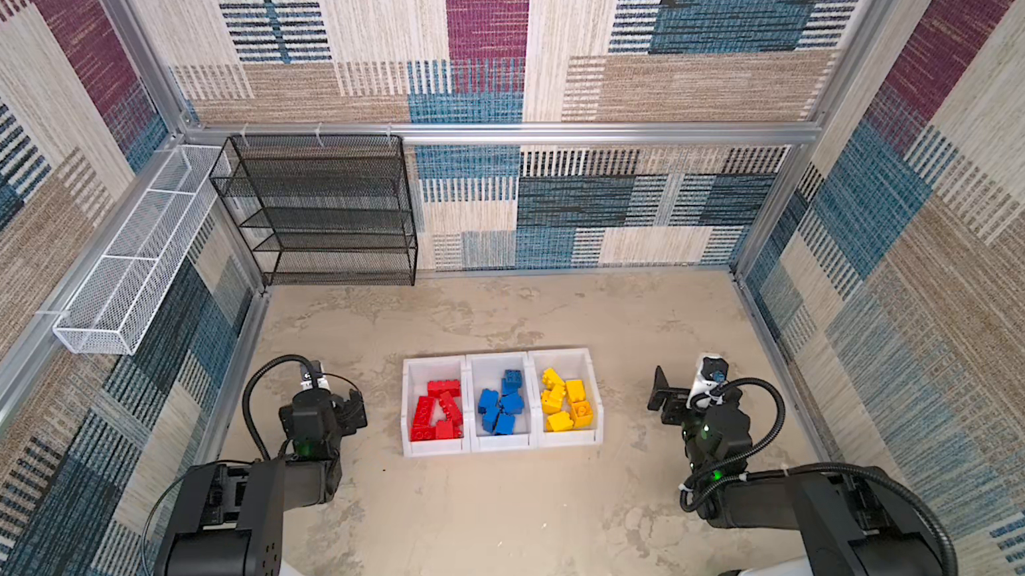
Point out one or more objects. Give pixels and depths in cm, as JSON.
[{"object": "red wide brick", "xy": [436, 388], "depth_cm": 99.5}, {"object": "red long brick tall", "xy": [422, 429], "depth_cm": 94.2}, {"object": "white wire mesh basket", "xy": [113, 312], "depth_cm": 71.3}, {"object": "black wire shelf rack", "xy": [313, 210], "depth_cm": 111.8}]
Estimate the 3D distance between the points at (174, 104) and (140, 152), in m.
0.112
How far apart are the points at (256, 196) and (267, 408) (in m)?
0.437
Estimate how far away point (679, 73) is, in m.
0.898
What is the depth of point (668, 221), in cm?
116.6
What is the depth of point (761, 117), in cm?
97.0
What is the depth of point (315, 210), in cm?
112.0
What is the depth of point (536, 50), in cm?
85.9
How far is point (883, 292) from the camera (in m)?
0.832
